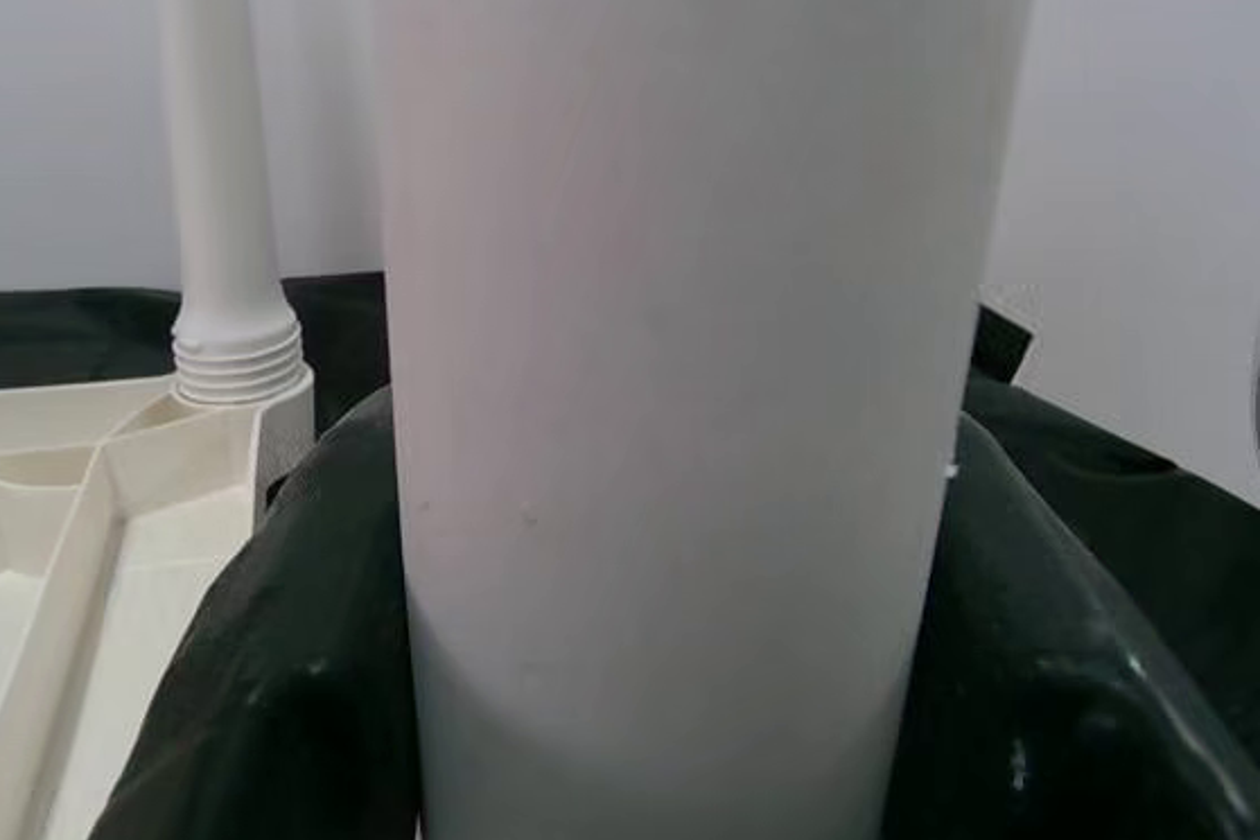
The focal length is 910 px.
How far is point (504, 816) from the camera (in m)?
0.061
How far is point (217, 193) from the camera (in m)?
0.426
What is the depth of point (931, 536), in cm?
5.9
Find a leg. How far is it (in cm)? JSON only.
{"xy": [685, 229], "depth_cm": 5.1}
